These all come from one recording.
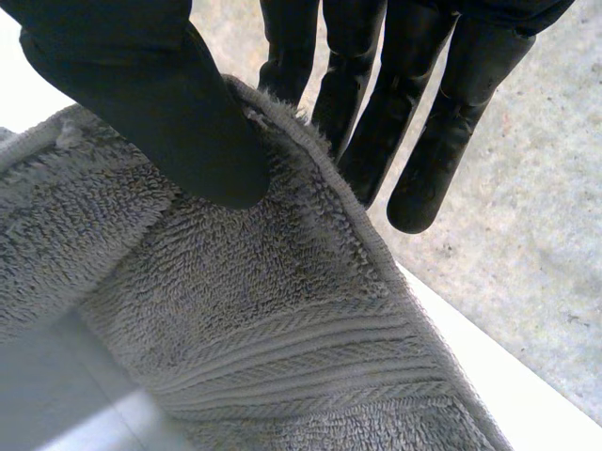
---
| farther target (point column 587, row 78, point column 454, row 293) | point column 454, row 293 |
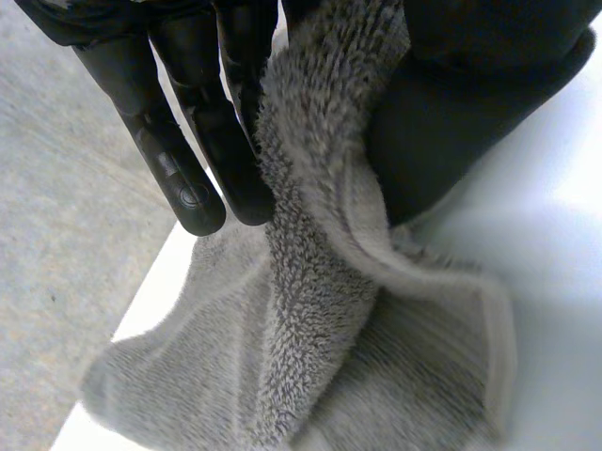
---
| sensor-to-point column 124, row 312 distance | 576 mm |
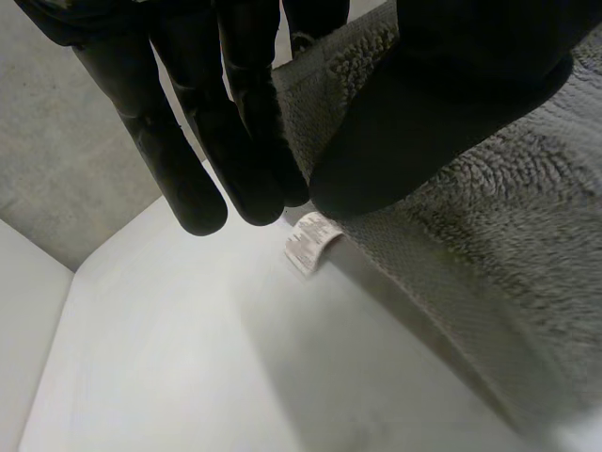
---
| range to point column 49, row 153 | 562 mm |
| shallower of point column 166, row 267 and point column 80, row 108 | point column 166, row 267 |
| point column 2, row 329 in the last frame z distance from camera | 412 mm |
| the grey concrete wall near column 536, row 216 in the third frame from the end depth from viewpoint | 561 mm |
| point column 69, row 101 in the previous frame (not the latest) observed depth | 551 mm |
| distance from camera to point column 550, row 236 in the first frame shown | 555 mm |
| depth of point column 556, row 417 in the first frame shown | 494 mm |
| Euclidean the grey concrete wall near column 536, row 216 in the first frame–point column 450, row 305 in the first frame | 197 mm |
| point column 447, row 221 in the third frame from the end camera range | 623 mm |
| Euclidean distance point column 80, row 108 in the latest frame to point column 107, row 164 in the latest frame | 90 mm |
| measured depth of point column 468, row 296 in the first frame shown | 620 mm |
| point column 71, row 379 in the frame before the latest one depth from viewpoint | 533 mm |
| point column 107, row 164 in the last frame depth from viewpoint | 598 mm |
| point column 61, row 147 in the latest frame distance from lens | 565 mm |
